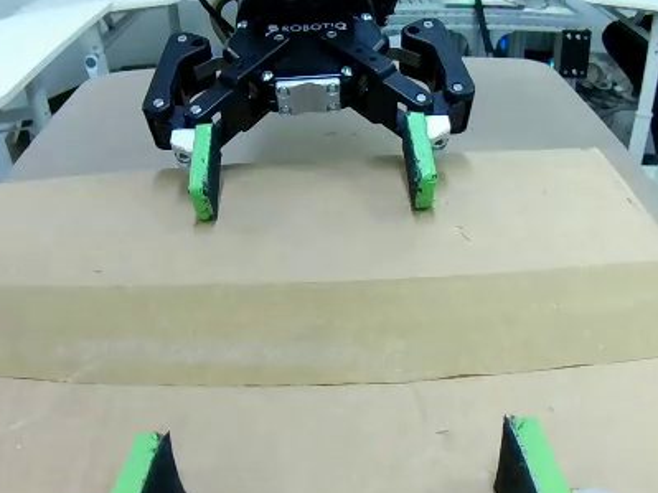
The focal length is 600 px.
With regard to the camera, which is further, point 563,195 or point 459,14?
point 459,14

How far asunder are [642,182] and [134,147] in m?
0.46

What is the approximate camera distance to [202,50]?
0.28 m

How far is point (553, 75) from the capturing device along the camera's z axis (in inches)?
26.84

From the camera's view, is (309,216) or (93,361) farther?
(309,216)

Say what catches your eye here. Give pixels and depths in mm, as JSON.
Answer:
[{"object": "tape", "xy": [291, 330], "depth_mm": 199}]

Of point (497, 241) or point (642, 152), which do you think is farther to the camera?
point (642, 152)

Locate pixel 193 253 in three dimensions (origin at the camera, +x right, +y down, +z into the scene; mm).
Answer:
(-54, 3, 236)

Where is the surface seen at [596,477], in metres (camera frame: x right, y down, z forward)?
(0.071, 0.060, 0.139)

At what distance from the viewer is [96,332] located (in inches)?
7.90

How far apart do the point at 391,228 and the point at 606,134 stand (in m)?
0.41

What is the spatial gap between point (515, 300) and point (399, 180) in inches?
3.57

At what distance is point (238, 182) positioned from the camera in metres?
0.28

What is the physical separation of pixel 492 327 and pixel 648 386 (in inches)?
2.25

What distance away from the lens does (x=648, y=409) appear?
0.512 feet

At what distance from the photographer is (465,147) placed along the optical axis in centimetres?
52.3

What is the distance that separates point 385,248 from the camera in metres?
0.23

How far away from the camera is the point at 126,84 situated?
68.2 cm
